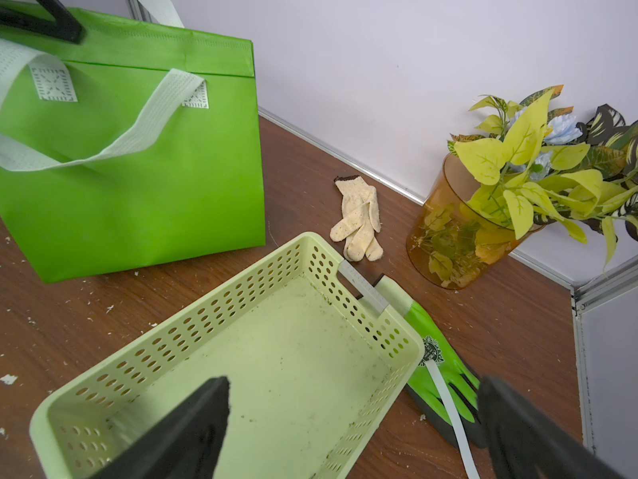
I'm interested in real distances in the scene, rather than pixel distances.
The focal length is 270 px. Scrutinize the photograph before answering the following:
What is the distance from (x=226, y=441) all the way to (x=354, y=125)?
1.783ft

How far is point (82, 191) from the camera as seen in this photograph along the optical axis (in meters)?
0.29

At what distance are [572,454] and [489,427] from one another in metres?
0.03

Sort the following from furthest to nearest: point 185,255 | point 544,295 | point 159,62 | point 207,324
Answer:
point 544,295
point 185,255
point 207,324
point 159,62

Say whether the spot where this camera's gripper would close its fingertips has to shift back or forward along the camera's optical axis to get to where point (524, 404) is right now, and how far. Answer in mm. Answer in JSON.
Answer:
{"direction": "back", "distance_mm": 23}

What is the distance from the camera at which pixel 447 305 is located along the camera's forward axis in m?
0.45

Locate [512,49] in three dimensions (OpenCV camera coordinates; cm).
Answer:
(28.7, -26.2, 37.2)

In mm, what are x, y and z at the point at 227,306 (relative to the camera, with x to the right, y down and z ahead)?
(-113, 79, 347)

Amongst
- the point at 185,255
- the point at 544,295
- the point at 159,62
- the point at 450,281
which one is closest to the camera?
the point at 159,62

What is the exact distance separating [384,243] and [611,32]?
0.41 metres

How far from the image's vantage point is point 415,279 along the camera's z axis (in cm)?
47.1

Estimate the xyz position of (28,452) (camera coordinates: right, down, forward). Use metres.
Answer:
(-0.279, 0.191, 0.283)

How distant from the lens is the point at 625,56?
0.32 m

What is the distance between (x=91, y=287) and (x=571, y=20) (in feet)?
2.37

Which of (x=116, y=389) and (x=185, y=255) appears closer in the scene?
(x=116, y=389)

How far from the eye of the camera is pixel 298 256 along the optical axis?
0.40 meters

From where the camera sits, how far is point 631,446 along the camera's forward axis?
1.080ft

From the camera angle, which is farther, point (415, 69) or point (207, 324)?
point (415, 69)

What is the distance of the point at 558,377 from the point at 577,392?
0.095 feet

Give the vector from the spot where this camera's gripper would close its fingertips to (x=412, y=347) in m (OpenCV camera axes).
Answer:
(0.104, 0.069, 0.217)

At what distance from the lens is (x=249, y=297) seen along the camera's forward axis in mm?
372

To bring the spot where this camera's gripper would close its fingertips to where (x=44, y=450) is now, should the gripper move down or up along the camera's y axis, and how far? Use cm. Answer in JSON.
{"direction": "down", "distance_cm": 9.8}

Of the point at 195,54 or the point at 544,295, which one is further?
the point at 544,295

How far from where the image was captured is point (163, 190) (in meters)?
0.32

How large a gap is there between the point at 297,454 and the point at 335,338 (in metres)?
0.13

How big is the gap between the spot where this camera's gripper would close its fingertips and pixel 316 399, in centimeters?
27.6

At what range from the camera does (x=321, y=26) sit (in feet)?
1.63
